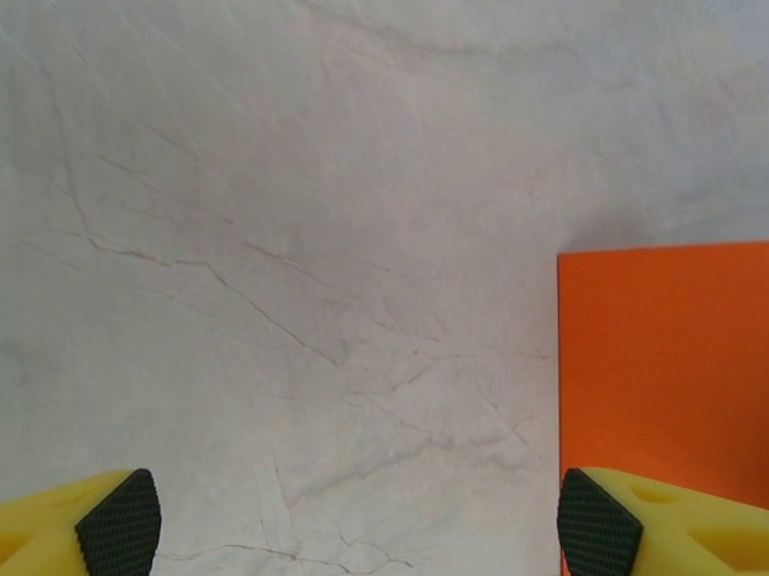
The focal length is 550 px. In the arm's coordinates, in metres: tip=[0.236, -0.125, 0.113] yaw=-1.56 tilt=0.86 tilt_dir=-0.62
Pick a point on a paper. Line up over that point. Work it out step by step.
Paper: pixel (676, 358)
Where the gripper would land: (182, 455)
Error right in the picture ≈ 0.198 m
Error up in the picture ≈ 0.034 m
Picture right, in the arm's axes = (cos(yaw), sin(yaw)) = (cos(-1.56), sin(-1.56)) = (0.011, -1.000)
Picture up, in the arm's axes = (-sin(yaw), cos(yaw)) = (1.000, 0.011)
Move = error right * picture right + error up * picture up = 0.198 * (0.011, -1.000) + 0.034 * (1.000, 0.011) = (0.036, -0.198) m
New position = tip + move = (0.236, -0.125) + (0.036, -0.198) = (0.272, -0.323) m
Length of the move = sqrt(0.036^2 + (-0.198)^2) = 0.201 m
Already lined up (within 0.02 m)? 0.201 >= 0.02, so no
